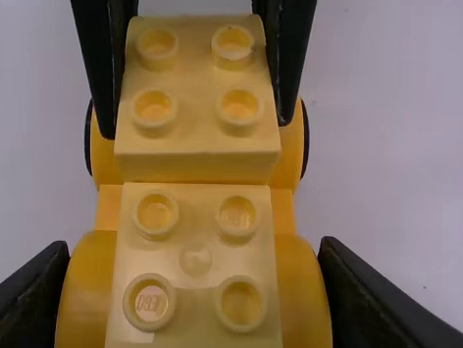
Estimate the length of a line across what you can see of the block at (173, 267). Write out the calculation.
Actual size: about 3.1 cm
Opposite edges: (114, 267), (276, 267)
Apparent size = 276 - 114 = 162 px
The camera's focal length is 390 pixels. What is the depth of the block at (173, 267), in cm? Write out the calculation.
Distance from the camera = focal length * actual size / apparent size = 390 * 3.1 / 162 = 7.5 cm
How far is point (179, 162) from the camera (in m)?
0.078
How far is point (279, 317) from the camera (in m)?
0.070
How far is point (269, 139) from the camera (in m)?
0.076
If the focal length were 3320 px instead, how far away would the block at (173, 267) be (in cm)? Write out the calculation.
Distance from the camera = focal length * actual size / apparent size = 3320 * 3.1 / 162 = 63.5 cm
